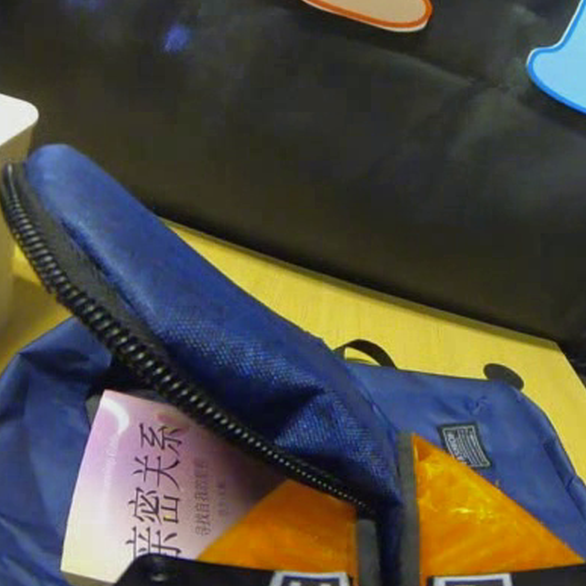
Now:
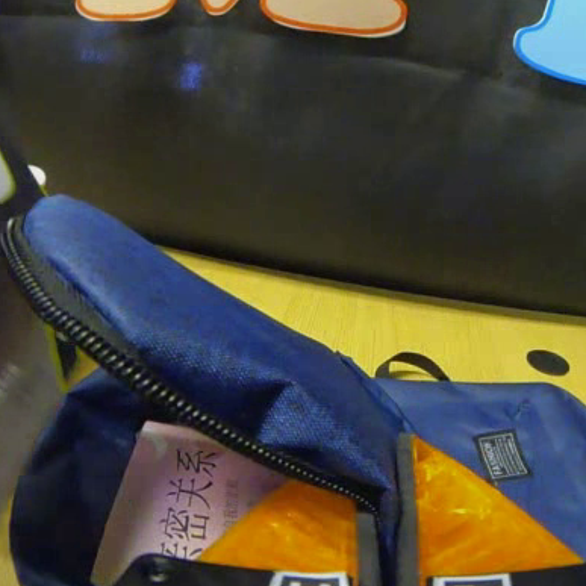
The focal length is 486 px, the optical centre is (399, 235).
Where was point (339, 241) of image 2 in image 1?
[314, 228]
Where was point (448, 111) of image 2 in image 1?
[449, 116]
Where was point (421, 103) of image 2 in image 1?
[425, 104]
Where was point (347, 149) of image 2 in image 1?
[341, 137]
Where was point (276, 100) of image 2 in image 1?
[281, 77]
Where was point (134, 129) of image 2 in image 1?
[130, 83]
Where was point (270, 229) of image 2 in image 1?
[246, 206]
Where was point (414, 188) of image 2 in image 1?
[399, 186]
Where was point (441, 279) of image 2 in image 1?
[406, 280]
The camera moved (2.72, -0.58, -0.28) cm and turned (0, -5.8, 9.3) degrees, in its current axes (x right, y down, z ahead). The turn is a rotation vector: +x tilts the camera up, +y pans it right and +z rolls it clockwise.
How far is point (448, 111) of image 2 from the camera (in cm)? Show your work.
Same point in image 1: (449, 116)
Lens distortion: too large to triangulate
Depth by eye: about 49.8 cm
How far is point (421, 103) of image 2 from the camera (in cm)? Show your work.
Same point in image 1: (425, 104)
Lens distortion: too large to triangulate
Depth by eye: about 49.4 cm
